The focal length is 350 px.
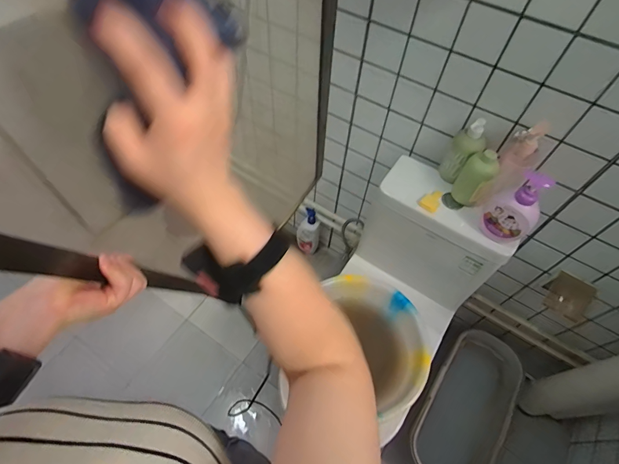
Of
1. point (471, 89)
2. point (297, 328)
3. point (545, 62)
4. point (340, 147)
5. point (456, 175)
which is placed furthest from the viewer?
point (340, 147)

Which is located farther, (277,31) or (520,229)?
(277,31)

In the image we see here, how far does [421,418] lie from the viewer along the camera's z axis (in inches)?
45.76

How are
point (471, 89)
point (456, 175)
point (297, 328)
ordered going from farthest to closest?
point (456, 175), point (471, 89), point (297, 328)

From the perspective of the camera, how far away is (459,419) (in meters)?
1.325

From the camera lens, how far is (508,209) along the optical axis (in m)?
0.736

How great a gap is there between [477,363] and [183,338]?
1151 mm

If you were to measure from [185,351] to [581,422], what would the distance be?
4.813ft

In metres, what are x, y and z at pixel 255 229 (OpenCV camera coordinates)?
(-0.045, -0.002, 0.296)

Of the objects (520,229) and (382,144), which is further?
(382,144)

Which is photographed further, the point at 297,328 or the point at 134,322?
the point at 134,322

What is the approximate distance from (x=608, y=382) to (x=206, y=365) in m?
1.265

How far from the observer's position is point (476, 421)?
4.029ft

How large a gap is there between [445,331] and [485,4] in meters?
0.826

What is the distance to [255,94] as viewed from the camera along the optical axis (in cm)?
117.1

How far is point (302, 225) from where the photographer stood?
1.493m

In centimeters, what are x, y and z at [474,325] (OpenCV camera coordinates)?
(64.2, 36.1, 136.7)

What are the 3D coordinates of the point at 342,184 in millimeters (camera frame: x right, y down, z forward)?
(118, -172, 1268)

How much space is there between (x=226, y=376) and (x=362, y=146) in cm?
96.3

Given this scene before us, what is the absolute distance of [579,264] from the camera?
927 mm

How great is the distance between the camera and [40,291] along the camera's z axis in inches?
13.18

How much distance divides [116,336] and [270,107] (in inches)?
41.32

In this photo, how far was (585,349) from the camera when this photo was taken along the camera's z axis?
1.059 m
